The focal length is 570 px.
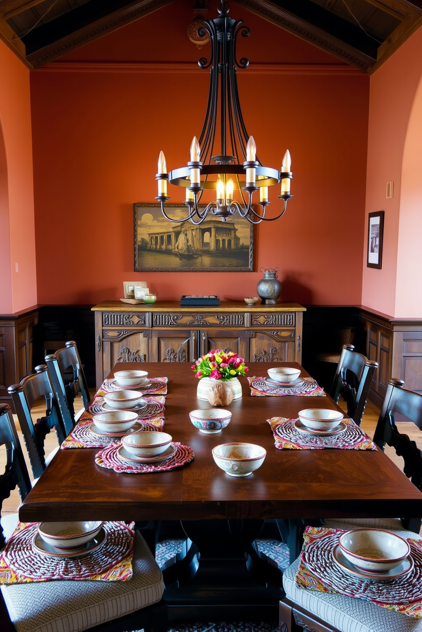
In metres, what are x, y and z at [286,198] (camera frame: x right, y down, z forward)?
(0.33, -0.52, 2.51)

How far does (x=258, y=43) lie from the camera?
5.70 m

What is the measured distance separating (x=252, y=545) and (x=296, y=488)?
3.65ft

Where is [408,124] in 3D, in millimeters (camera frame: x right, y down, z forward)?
(1638, -1596, 4703)

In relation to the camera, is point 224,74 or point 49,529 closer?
point 49,529

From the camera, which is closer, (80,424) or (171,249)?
(80,424)

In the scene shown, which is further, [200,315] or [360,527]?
[200,315]

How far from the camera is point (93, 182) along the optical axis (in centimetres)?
582

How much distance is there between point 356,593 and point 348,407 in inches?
57.3

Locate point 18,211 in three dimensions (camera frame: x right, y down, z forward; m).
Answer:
(-1.80, -0.98, 5.30)

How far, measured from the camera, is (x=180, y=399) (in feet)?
9.12

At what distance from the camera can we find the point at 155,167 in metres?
5.79

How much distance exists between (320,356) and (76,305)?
2.55 metres

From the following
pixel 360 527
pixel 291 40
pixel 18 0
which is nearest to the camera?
pixel 360 527

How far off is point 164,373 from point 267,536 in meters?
1.08

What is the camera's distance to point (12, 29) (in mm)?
4957

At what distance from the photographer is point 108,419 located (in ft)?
7.61

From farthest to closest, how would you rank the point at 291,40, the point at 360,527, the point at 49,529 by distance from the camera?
the point at 291,40, the point at 360,527, the point at 49,529

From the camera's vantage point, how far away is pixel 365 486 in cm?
177

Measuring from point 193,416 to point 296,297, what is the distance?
3922 millimetres

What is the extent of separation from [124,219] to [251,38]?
7.31 feet

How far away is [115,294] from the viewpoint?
598 centimetres

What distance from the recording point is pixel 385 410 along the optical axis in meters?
2.35
